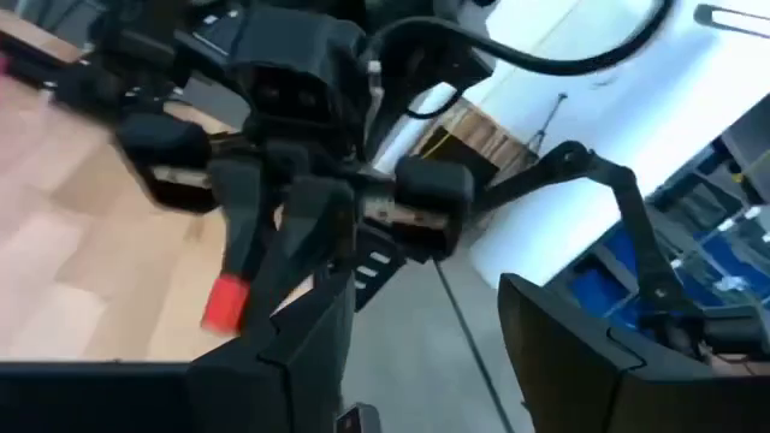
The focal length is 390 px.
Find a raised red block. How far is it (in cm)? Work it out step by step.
Position in the image: (225, 302)
Endpoints: (218, 333), (234, 276)
Apparent size = sqrt((234 - 218)^2 + (333 - 276)^2) = 59 px
Real size ≈ 2.5 cm
Distance from the camera = focal length * real size / apparent size = 390 * 2.5 / 59 = 16.5 cm
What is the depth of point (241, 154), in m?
0.20
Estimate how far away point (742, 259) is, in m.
3.43
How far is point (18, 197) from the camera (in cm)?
39.8
